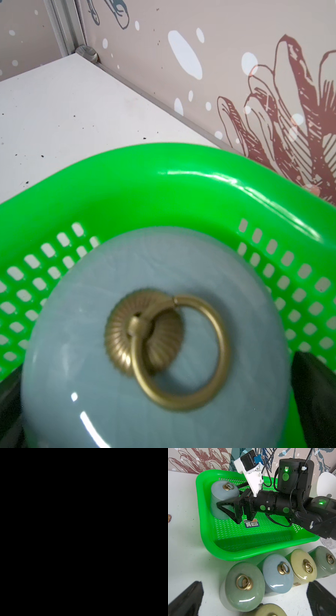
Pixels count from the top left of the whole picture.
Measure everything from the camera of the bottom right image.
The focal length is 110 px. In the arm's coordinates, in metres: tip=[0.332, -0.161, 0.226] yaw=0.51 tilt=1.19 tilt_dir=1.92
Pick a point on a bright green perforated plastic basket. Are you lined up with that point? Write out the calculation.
Bright green perforated plastic basket: at (245, 556)
Where the gripper would land, going straight down: (219, 607)
Offset right in the image ≈ 0.024 m
Offset up in the image ≈ 0.074 m
Image right, in the arm's axes = (cos(yaw), sin(yaw)) = (cos(0.51), sin(0.51)) = (0.873, 0.488)
Image up, in the arm's axes = (-sin(yaw), cos(yaw)) = (-0.488, 0.873)
Move = offset right * image right + offset up * image up = 0.024 * (0.873, 0.488) + 0.074 * (-0.488, 0.873) = (-0.015, 0.076) m
New position = tip + move = (0.332, -0.161) + (-0.015, 0.076) = (0.317, -0.085) m
Length of the move = sqrt((-0.015)^2 + 0.076^2) = 0.077 m
Lined up (within 0.02 m)? 0.077 >= 0.02, so no
